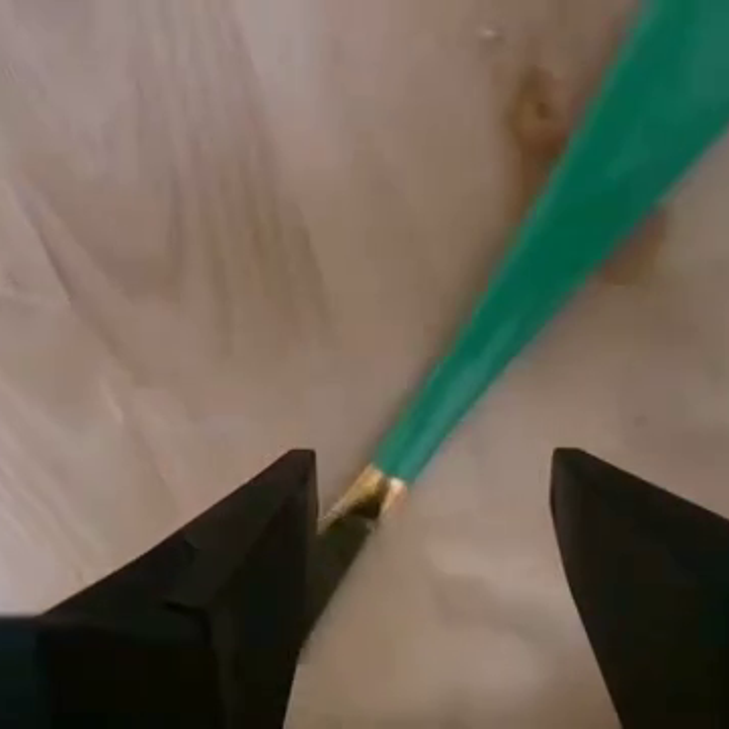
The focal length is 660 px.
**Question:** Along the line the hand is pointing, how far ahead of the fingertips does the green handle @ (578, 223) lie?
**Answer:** About 0.7 inches

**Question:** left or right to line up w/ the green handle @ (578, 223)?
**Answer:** Right

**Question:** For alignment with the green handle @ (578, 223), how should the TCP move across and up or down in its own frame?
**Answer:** Right 0.9 inches, then up 1.6 inches

